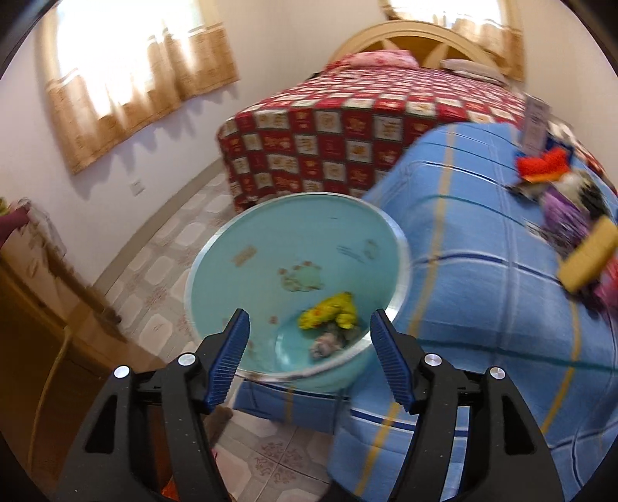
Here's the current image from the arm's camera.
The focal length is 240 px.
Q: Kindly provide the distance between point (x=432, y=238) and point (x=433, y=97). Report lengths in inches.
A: 27.4 inches
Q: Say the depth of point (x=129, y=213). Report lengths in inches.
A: 48.2 inches
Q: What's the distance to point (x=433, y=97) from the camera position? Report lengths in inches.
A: 23.1 inches
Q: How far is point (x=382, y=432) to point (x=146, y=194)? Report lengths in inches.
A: 68.3 inches
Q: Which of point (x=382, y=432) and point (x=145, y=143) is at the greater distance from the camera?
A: point (x=145, y=143)
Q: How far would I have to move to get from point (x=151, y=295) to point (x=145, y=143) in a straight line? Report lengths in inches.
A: 39.0 inches
